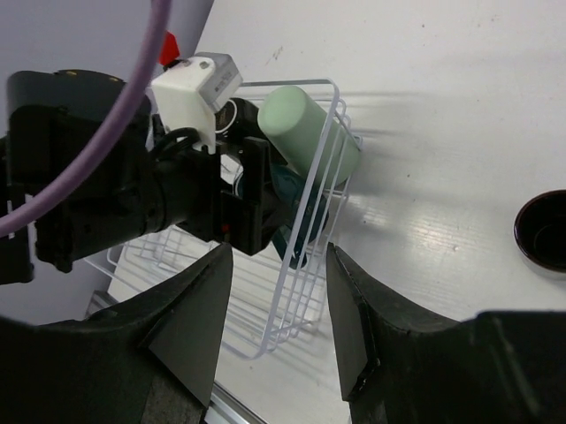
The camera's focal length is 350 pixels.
Depth estimate for the spot at pixel (416,102), please. Tell me briefly. Estimated at 432 mm.
which is nearer, the spot at pixel (546,128) or the spot at pixel (49,44)
Answer in a sentence. It looks like the spot at pixel (546,128) is nearer.
checking depth order, the spot at pixel (113,56) or the spot at pixel (184,227) nearer the camera? Answer in a sentence. The nearer one is the spot at pixel (184,227).
